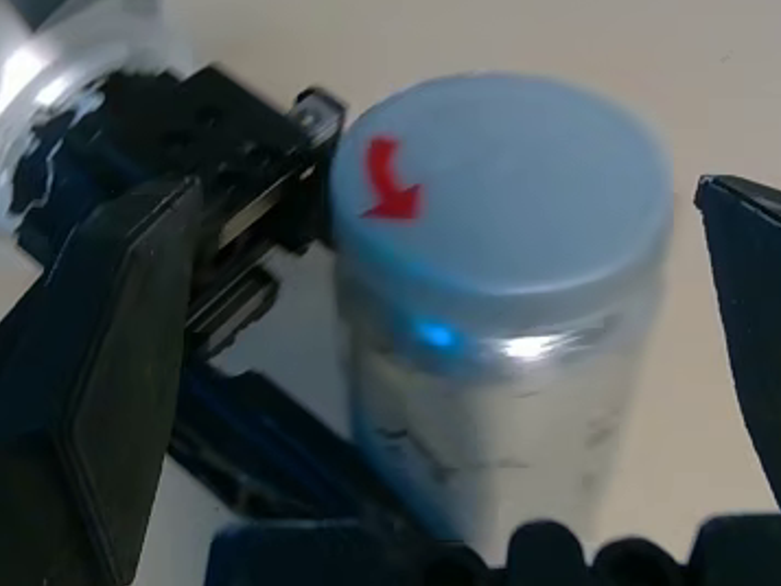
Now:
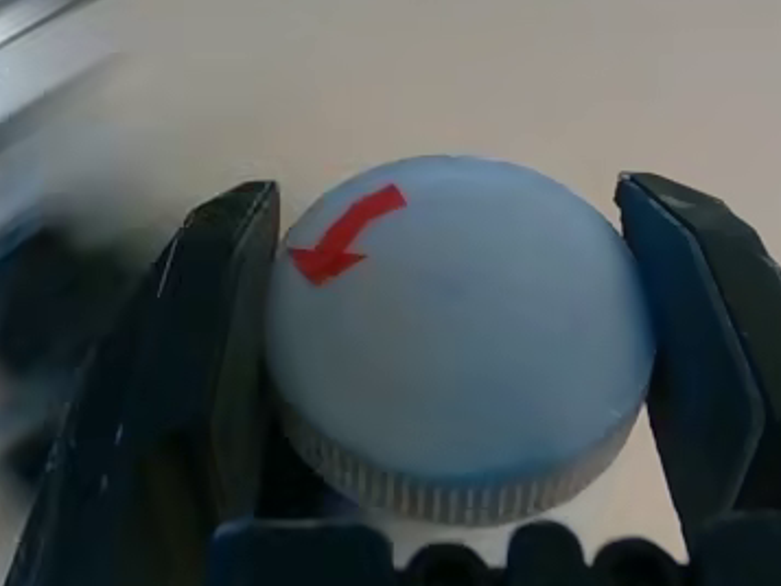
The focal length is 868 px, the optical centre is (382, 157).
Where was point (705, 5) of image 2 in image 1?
out of view
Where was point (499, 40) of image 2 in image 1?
out of view
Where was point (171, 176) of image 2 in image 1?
hidden
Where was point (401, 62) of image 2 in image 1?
[417, 4]
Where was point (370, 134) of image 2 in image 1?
[384, 75]
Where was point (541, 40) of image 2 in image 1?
out of view
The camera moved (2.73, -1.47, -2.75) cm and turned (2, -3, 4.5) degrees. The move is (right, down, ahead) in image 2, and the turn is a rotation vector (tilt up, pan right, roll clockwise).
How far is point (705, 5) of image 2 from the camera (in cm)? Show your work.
Match in image 1: out of view, so can't triangulate
Estimated depth: about 54.4 cm
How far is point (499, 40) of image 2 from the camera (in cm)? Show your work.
Match in image 1: out of view, so can't triangulate
Estimated depth: about 52.6 cm
